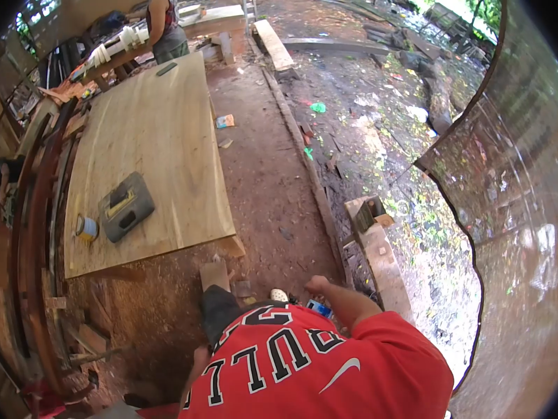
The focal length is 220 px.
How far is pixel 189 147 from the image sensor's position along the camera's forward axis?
90.3 centimetres

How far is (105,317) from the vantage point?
3.763 feet

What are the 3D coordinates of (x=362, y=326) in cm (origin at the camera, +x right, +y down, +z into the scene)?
(16.0, 21.6, 34.0)

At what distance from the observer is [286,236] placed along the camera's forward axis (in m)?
1.55

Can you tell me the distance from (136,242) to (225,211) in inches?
16.24

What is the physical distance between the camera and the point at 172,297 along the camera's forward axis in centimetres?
133.7

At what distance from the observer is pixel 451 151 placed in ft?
6.42

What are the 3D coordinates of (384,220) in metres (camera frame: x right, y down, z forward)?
(0.575, 0.051, 1.067)

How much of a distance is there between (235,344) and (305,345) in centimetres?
13.3

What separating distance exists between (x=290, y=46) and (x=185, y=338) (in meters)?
3.38

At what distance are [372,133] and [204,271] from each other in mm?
2026

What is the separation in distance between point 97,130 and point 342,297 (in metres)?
1.56

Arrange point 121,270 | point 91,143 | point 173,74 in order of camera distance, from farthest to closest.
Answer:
point 121,270 → point 173,74 → point 91,143

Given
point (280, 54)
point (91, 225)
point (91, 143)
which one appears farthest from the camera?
point (280, 54)

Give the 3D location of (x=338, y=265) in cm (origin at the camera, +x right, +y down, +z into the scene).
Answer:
(43.0, 39.4, 145.6)

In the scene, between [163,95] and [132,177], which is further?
[163,95]

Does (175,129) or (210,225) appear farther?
(175,129)

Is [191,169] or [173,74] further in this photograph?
[173,74]

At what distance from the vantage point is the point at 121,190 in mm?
740

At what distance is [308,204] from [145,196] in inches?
45.77

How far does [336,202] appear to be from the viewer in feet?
5.98

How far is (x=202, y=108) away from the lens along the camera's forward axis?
973 millimetres

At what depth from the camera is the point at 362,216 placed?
1277 mm
